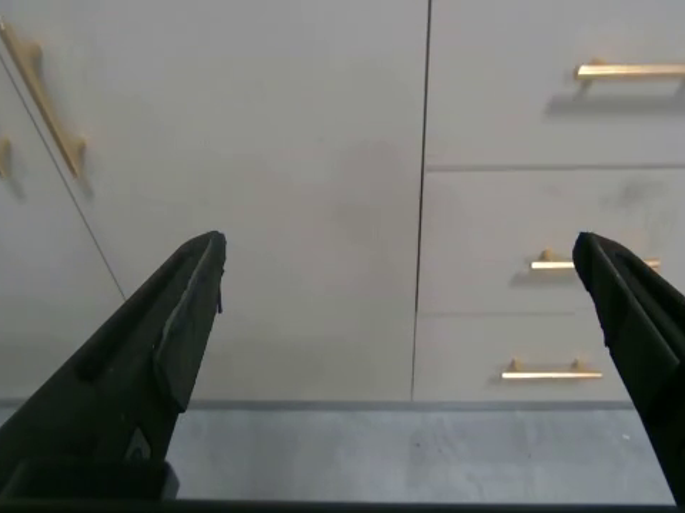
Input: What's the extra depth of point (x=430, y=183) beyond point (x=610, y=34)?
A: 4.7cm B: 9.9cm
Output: B: 9.9cm
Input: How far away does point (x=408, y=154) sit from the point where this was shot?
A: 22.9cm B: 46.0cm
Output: B: 46.0cm
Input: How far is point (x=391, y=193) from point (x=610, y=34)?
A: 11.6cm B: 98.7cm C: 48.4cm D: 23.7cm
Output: D: 23.7cm
